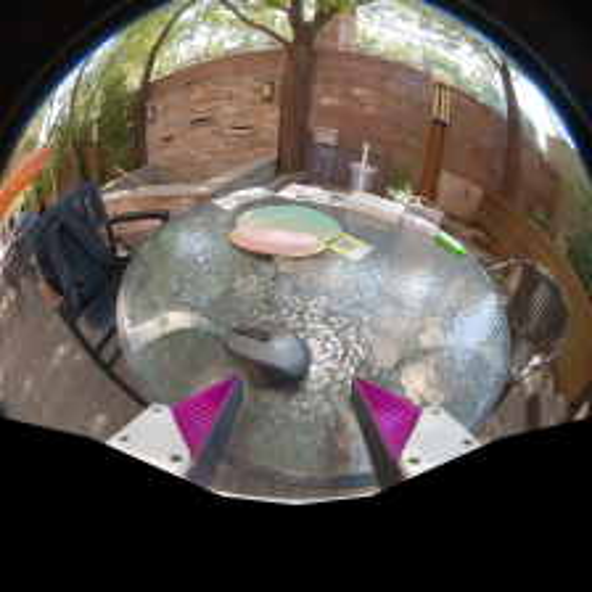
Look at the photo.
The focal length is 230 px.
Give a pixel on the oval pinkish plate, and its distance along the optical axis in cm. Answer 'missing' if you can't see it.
column 276, row 233, 39.3 cm
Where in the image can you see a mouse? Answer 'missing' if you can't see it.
column 270, row 350
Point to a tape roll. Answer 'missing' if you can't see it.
missing
